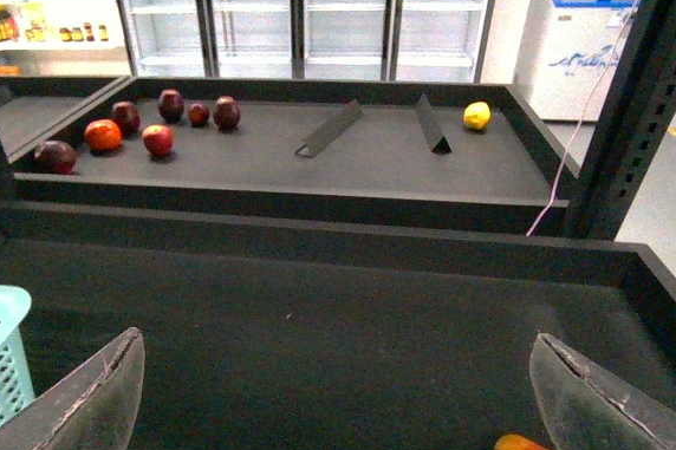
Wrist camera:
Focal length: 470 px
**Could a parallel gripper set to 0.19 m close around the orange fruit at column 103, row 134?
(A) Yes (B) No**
A

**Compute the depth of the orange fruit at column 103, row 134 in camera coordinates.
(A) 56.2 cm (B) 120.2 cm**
B

